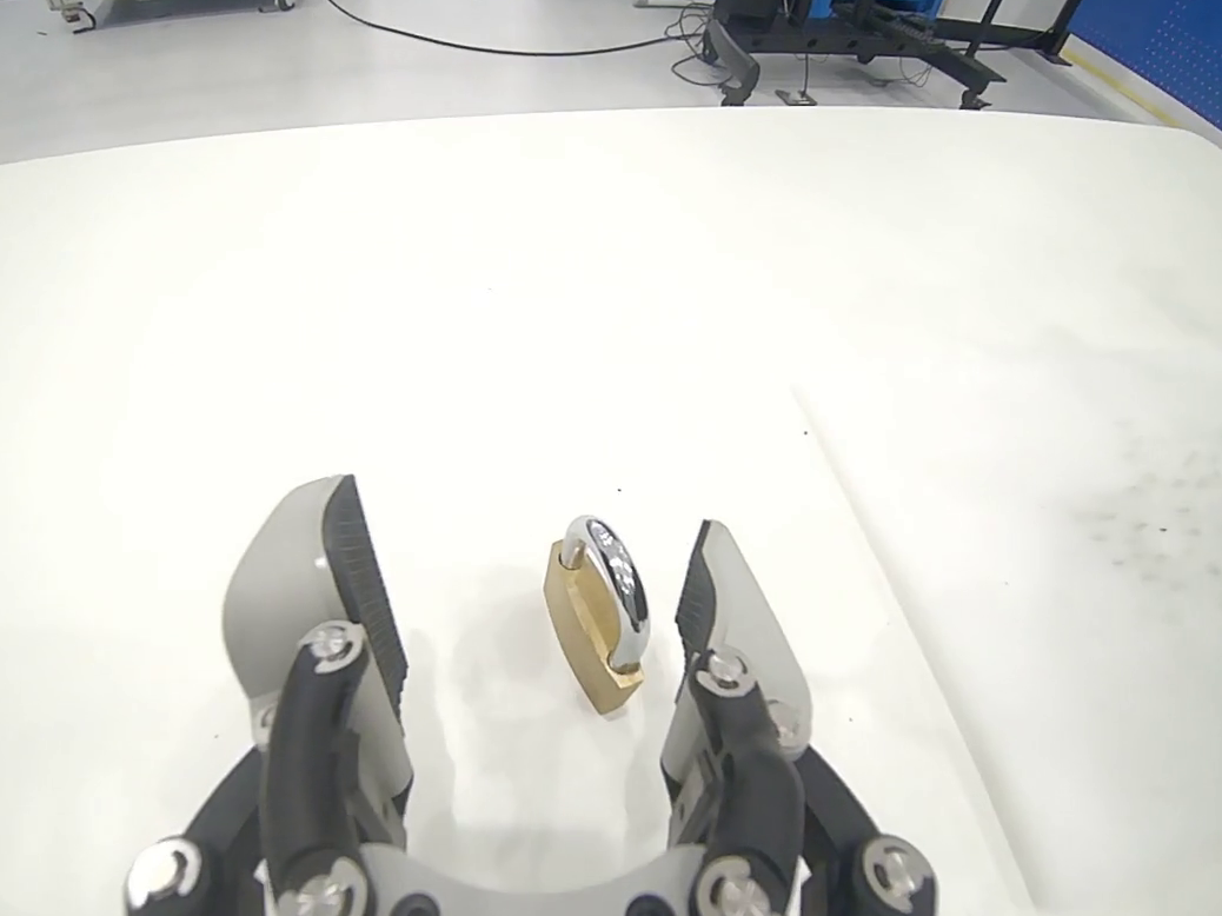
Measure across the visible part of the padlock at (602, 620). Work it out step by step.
Real span ≈ 4.9 cm
Edge pixels: (571, 524), (628, 696)
Span in pixels = sqrt((628 - 571)^2 + (696 - 524)^2) = 181 px
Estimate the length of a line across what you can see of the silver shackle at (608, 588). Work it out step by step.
Real span ≈ 3.8 cm
Edge pixels: (575, 518), (642, 657)
Span in pixels = sqrt((642 - 575)^2 + (657 - 518)^2) = 154 px
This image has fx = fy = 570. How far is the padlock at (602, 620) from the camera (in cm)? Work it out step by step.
Distance from the camera = focal length * real span / span in pixels = 570 * 4.9 / 181 = 15.4 cm
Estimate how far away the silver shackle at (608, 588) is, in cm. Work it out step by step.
Distance from the camera = focal length * real span / span in pixels = 570 * 3.8 / 154 = 14.1 cm
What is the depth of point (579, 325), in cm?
25.5
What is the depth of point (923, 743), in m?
0.173
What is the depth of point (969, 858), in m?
0.158
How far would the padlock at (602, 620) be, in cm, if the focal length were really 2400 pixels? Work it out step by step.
Distance from the camera = focal length * real span / span in pixels = 2400 * 4.9 / 181 = 65.0 cm
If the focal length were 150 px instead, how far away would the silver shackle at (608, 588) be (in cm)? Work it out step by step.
Distance from the camera = focal length * real span / span in pixels = 150 * 3.8 / 154 = 3.7 cm
